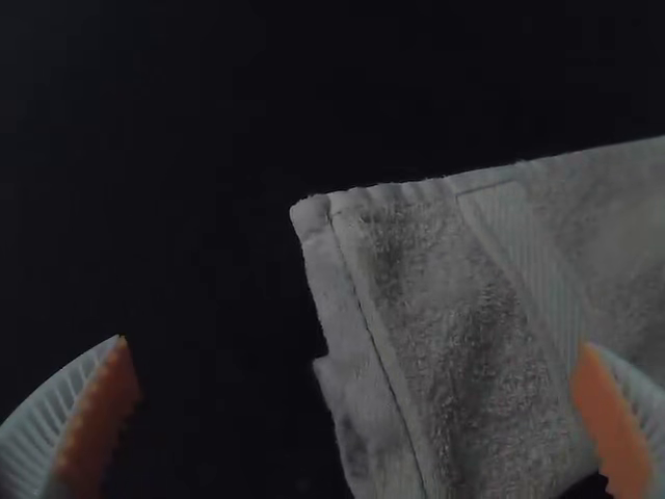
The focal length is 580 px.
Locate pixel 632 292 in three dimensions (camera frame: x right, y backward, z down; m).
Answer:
(0.104, -0.195, 0.012)

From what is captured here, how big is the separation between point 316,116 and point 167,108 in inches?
2.26

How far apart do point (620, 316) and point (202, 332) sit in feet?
0.48

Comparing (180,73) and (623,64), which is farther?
(623,64)

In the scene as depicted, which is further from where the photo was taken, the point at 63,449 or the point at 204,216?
the point at 204,216

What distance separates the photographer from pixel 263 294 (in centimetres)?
18.3

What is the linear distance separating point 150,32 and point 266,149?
8.1cm

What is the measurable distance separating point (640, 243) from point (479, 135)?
3.15 inches

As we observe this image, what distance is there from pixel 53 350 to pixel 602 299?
0.19 metres

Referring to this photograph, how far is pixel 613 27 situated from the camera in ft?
0.88

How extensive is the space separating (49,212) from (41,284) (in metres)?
0.03

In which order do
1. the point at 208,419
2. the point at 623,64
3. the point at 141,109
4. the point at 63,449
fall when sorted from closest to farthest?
the point at 63,449, the point at 208,419, the point at 141,109, the point at 623,64

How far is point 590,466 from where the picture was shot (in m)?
0.16

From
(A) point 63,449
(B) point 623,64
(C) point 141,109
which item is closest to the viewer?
(A) point 63,449

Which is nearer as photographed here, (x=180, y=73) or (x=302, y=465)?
(x=302, y=465)

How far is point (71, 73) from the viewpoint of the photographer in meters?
0.20

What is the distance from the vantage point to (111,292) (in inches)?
6.82

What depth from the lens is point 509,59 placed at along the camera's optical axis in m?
0.24

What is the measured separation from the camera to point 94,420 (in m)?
0.09

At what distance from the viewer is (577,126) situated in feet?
0.76

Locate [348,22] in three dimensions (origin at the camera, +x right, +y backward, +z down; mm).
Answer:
(-4, -231, -103)

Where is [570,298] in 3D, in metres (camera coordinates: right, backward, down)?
(0.075, -0.190, 0.014)

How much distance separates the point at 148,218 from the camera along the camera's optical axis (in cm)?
18.4
